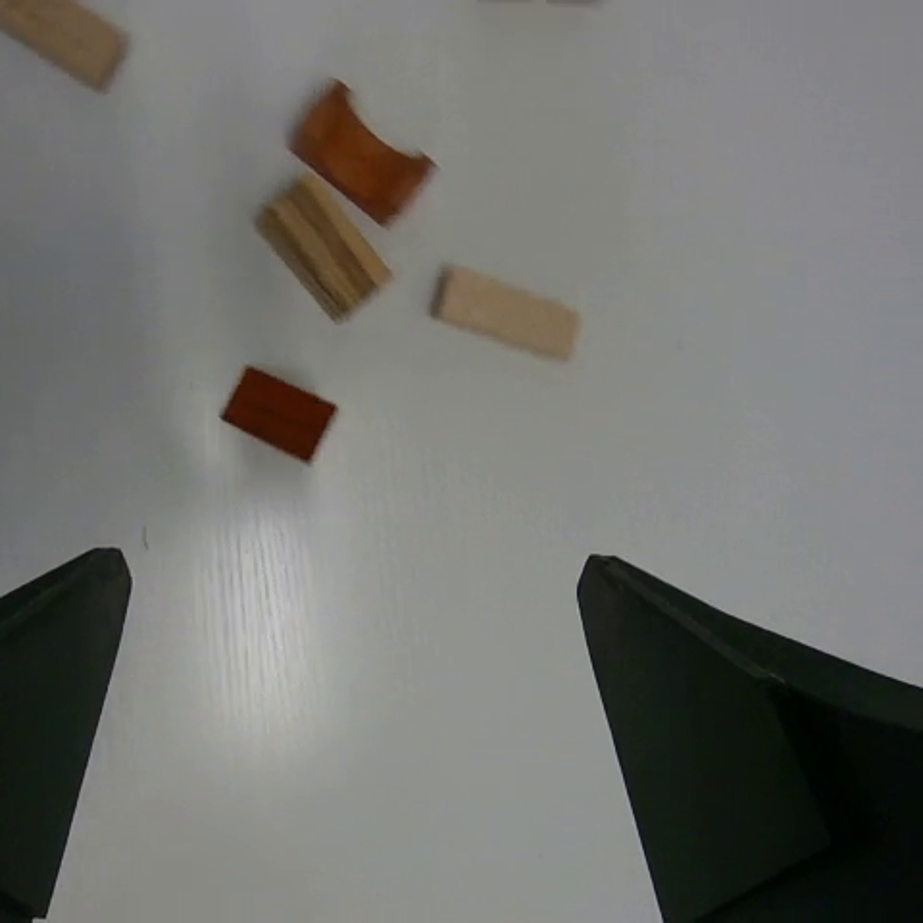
Query: So is the red block left of the fingers, or right of them? Return JSON.
Result: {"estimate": "left"}
